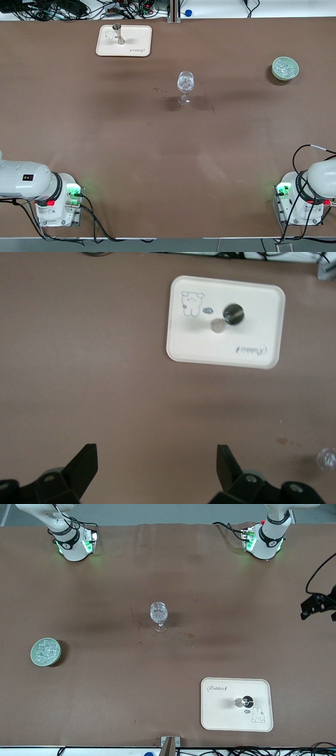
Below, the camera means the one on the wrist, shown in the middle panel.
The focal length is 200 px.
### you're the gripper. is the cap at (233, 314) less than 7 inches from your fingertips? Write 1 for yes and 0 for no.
0

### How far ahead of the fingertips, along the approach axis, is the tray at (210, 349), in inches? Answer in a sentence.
Along the gripper's pointing direction, the tray at (210, 349) lies ahead of the fingertips by 15.6 inches.

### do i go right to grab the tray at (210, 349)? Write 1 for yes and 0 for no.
1

